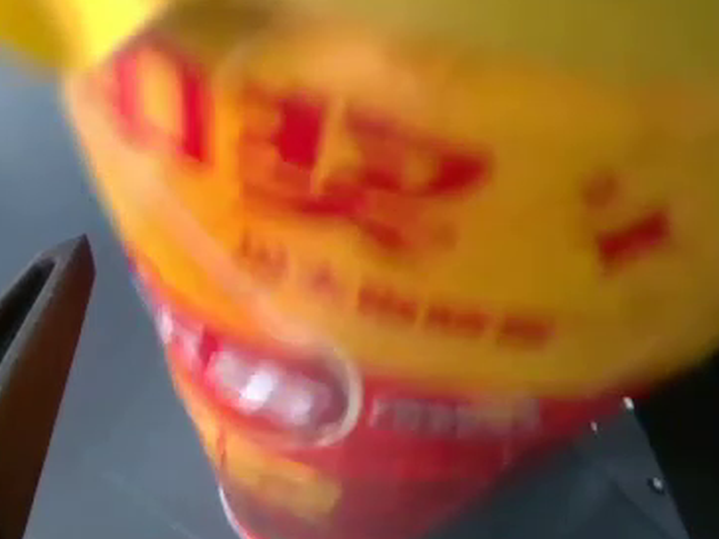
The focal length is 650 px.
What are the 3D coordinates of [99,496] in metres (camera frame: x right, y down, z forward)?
(-0.089, 0.078, 0.213)

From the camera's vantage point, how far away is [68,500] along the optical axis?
0.211m

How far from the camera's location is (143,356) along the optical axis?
24.1 cm

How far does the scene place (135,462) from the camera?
0.220 m

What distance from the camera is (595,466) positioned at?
8.69 inches

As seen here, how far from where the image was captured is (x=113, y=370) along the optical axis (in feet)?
0.778

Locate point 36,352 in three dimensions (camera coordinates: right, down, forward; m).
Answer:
(-0.047, 0.012, 0.090)

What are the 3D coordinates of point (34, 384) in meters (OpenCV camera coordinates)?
(-0.047, 0.017, 0.090)

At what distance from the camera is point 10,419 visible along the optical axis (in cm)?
8.2

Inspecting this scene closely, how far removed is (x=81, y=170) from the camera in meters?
0.288

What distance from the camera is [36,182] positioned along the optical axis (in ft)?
0.930

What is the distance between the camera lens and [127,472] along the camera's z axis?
218 mm
